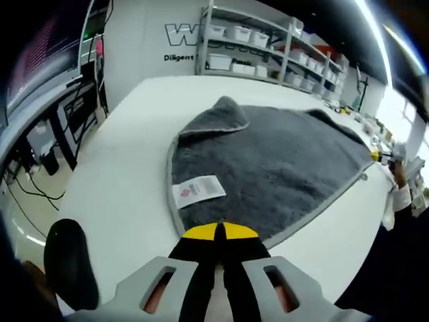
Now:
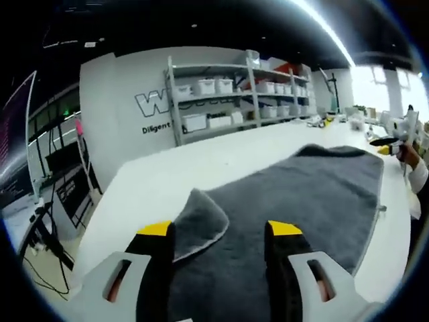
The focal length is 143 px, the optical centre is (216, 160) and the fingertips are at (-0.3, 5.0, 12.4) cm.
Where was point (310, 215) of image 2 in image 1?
[307, 145]
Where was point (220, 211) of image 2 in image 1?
[244, 114]
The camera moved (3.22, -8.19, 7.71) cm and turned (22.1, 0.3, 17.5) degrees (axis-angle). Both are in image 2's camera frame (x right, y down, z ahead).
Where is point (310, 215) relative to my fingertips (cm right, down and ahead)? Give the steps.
Match in image 1: (307, 145)
Lens distortion: too large to triangulate
Estimated depth ≈ 18.8 cm
Right of the camera ≈ 15.5 cm
Down from the camera ≈ 9.1 cm
From the fingertips = (right, down, depth) − fingertips = (15.5, 9.1, 18.8) − (-0.3, 5.0, 12.4) = (15.8, 4.1, 6.4) cm
If I closed now, would that point be between the fingertips? no
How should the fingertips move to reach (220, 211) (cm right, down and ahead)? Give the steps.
Match in image 1: (244, 114)
Lens distortion: too large to triangulate
Estimated depth ≈ 23.9 cm
Right of the camera ≈ 0.6 cm
Down from the camera ≈ 8.9 cm
From the fingertips = (right, down, depth) − fingertips = (0.6, 8.9, 23.9) − (-0.3, 5.0, 12.4) = (0.9, 3.9, 11.5) cm
If I closed now, would that point be between the fingertips? no
